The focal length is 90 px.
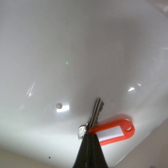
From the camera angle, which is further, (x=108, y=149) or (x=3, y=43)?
(x=108, y=149)

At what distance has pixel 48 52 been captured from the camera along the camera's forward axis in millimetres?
76

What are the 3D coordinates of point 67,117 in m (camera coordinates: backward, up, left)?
(-0.092, -0.030, 0.015)

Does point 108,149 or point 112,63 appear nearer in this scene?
point 112,63

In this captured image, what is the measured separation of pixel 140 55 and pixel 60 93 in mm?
72

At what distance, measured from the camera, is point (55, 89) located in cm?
8.6

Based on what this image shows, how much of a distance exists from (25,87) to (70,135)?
6.2 cm

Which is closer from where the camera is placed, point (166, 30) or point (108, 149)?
point (166, 30)

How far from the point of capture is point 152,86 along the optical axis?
75mm

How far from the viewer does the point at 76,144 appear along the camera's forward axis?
10.5 cm

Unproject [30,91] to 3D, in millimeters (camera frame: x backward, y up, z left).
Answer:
(-89, -6, 47)

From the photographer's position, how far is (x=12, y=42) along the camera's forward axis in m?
0.076

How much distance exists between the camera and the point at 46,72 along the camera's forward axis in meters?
0.081

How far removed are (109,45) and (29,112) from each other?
0.310 ft

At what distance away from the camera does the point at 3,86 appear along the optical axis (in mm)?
90

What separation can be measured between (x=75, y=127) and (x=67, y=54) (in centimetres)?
6.5

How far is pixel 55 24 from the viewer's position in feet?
0.224
